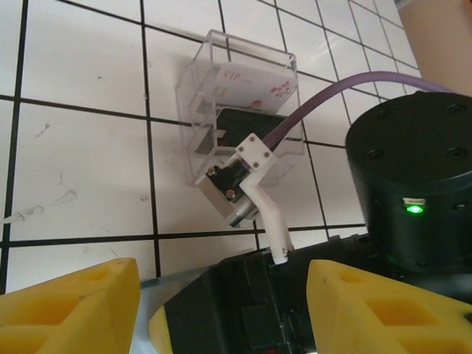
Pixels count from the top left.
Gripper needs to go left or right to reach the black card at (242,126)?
Easy: right.
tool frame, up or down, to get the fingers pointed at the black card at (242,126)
It's down in the gripper's frame.
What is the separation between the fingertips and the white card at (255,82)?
That's about 9.2 in.
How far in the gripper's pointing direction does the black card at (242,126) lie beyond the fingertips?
Close to 8.2 in.
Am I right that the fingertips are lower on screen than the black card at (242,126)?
Yes.
